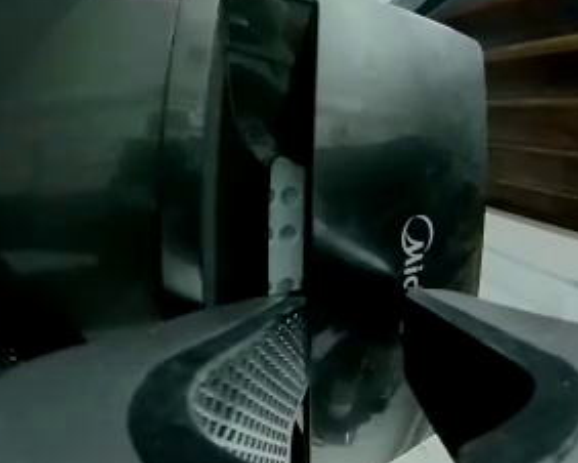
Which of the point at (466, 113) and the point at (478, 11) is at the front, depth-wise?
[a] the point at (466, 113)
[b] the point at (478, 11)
a
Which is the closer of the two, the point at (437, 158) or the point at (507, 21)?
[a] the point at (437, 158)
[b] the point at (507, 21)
a
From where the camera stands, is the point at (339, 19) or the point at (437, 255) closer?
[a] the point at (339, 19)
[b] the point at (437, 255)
a
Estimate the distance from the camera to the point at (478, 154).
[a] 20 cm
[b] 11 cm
b
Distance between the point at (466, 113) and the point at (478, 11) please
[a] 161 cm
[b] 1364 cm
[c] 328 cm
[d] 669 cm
a
